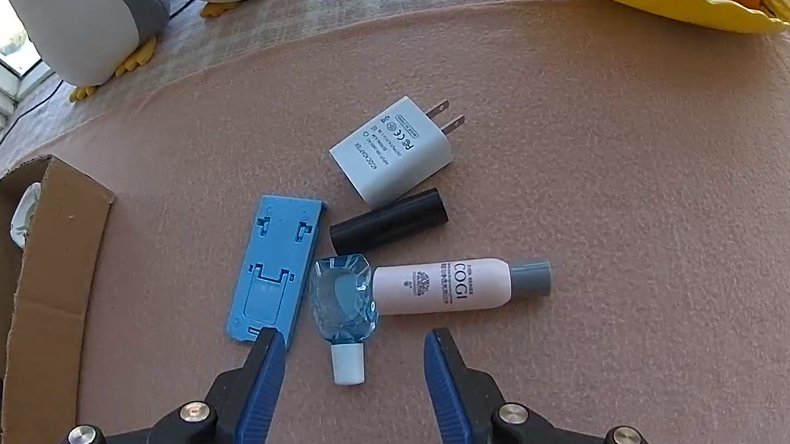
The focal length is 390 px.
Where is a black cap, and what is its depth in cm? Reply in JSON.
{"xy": [420, 212], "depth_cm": 16.6}
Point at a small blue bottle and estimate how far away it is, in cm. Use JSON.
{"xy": [342, 301], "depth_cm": 16.4}
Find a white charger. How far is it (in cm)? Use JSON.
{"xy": [399, 149], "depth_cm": 17.0}
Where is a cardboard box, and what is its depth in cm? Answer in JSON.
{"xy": [27, 298], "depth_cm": 18.3}
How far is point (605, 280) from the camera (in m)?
0.142
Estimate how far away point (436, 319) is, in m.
0.161
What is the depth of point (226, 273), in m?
0.205
